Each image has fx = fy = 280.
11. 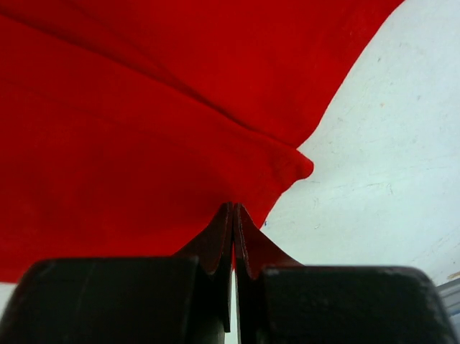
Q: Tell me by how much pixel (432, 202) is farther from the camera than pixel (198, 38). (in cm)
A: 11.9 centimeters
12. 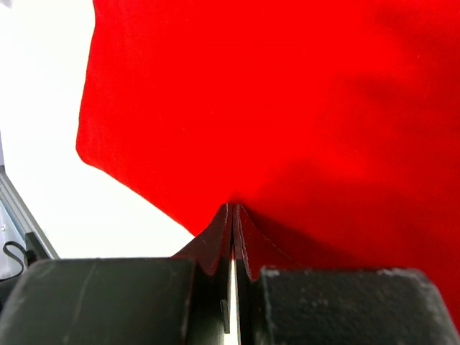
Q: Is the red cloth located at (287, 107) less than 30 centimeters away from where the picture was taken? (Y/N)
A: Y
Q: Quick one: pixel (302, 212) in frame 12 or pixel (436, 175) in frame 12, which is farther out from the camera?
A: Pixel (302, 212) in frame 12
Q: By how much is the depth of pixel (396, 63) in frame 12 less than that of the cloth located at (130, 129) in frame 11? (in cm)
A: 4.1 centimeters
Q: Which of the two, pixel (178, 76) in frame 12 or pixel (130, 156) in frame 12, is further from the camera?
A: Pixel (130, 156) in frame 12
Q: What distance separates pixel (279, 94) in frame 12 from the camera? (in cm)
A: 11.4 centimeters
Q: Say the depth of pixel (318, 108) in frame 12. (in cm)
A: 10.5 centimeters
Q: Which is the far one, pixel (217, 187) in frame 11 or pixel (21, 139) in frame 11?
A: Pixel (217, 187) in frame 11
